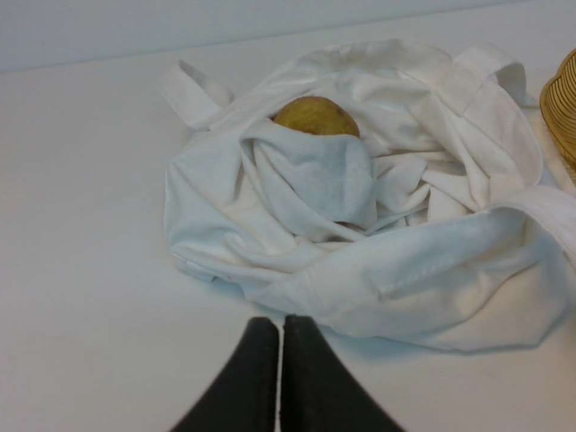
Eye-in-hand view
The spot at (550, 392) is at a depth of 24 centimeters.
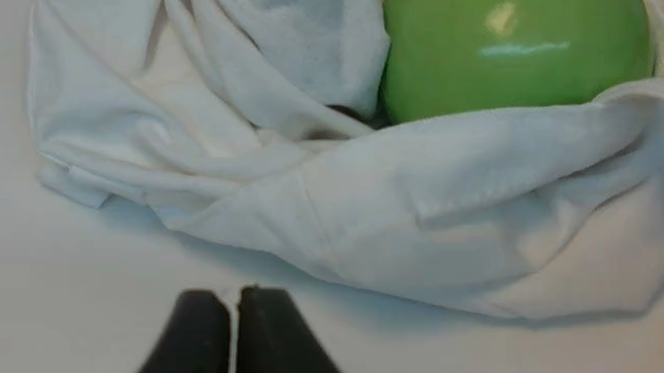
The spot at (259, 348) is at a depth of 10 centimeters.
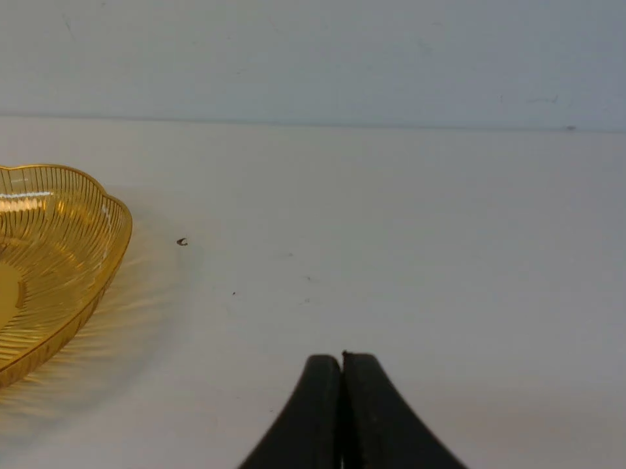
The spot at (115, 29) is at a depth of 54 centimeters.
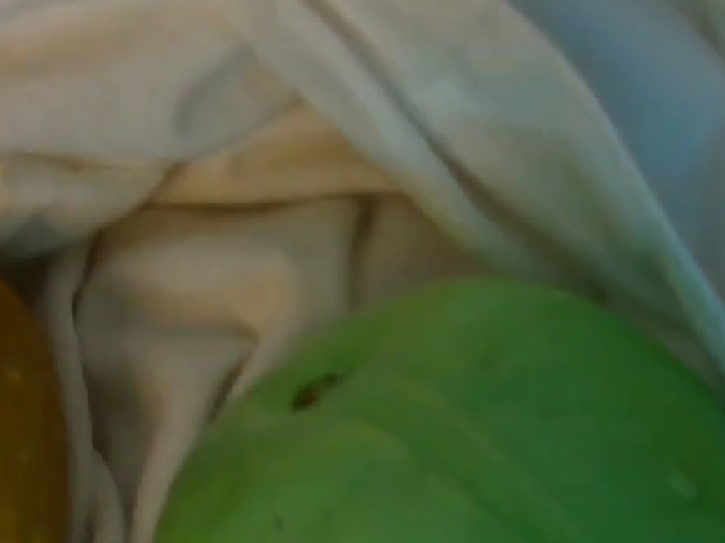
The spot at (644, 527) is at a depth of 16 centimeters.
